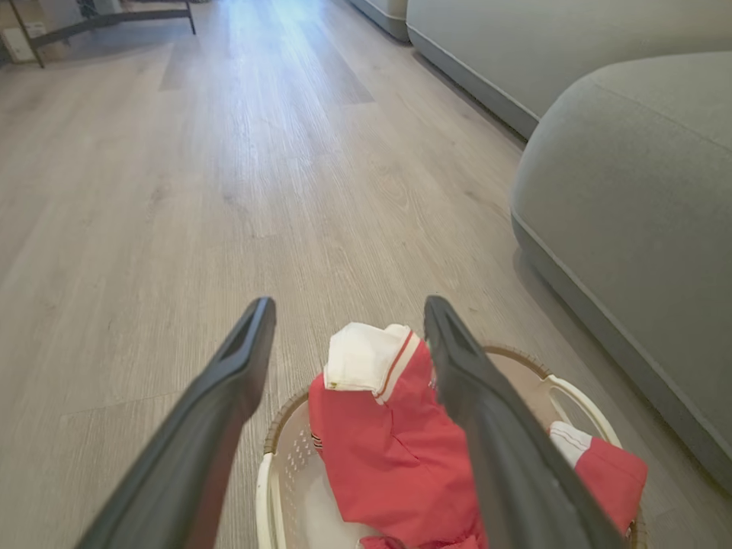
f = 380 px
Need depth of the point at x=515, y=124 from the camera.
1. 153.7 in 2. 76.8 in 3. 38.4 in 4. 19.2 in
3
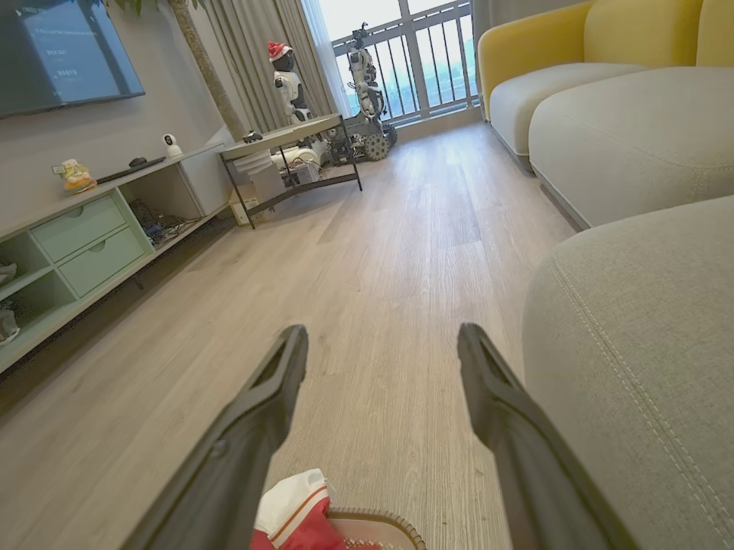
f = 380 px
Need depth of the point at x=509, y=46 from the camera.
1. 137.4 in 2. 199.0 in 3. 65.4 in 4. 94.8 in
4
